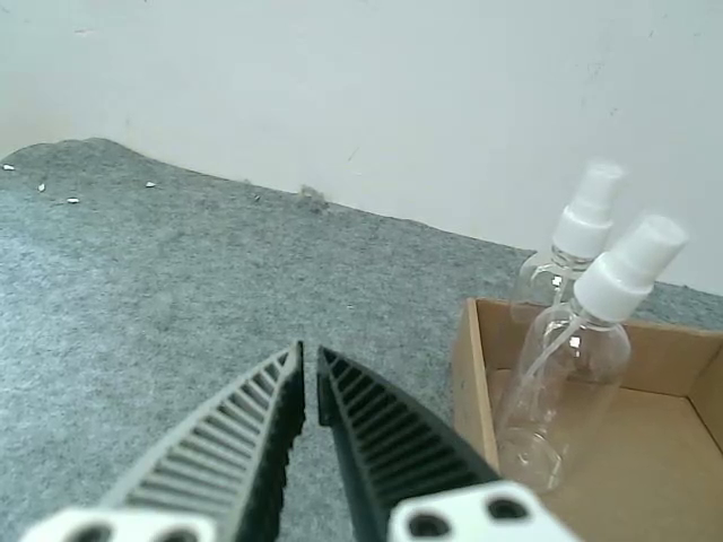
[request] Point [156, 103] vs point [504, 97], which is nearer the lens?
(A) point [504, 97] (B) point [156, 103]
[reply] A
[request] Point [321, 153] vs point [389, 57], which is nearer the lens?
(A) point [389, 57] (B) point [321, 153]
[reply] A
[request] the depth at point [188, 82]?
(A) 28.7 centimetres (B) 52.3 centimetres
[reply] B
